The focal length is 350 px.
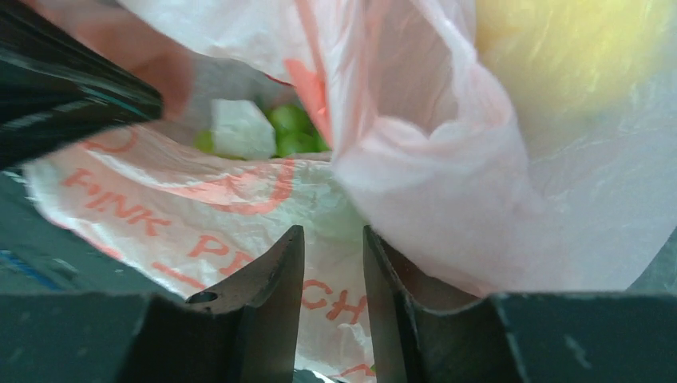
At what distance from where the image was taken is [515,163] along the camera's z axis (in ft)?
0.383

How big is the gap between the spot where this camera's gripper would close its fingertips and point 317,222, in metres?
0.009

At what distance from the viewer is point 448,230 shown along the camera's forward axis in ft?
0.387

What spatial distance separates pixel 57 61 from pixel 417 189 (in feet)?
0.462

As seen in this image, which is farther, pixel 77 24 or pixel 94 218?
pixel 77 24

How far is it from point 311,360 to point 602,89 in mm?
191

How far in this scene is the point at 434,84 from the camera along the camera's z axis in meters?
0.171

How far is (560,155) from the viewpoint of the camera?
0.590 feet

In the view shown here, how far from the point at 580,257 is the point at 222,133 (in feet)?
0.620

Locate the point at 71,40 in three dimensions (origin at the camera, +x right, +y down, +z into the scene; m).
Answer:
(-0.109, -0.063, 0.140)

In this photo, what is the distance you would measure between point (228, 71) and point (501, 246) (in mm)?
172

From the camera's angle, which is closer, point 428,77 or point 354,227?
point 354,227

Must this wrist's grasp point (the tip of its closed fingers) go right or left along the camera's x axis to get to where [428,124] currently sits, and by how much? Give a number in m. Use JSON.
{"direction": "right", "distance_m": 0.047}

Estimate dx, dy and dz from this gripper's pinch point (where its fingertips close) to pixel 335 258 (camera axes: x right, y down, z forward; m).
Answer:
(0.001, 0.012, 0.003)

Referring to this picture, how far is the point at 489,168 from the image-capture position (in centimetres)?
11.5

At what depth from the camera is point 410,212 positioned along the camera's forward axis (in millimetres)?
118

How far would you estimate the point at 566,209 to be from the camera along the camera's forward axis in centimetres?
17.5

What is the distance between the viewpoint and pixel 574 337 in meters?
0.031

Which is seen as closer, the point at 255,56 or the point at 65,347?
the point at 65,347

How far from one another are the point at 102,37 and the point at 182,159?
0.307 ft

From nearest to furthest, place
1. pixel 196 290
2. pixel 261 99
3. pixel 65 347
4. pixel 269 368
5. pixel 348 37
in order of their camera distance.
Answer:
pixel 65 347
pixel 269 368
pixel 348 37
pixel 196 290
pixel 261 99

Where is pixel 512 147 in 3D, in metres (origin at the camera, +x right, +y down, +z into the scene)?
(0.059, -0.015, 0.116)

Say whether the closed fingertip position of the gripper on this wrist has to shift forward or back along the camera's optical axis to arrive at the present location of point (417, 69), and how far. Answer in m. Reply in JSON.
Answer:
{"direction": "forward", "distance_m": 0.021}

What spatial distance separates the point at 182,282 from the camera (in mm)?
148

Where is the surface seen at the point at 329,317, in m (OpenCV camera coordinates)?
(-0.003, 0.053, 0.147)

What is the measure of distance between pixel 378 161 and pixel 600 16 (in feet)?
0.470

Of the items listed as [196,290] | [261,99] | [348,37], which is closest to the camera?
[348,37]
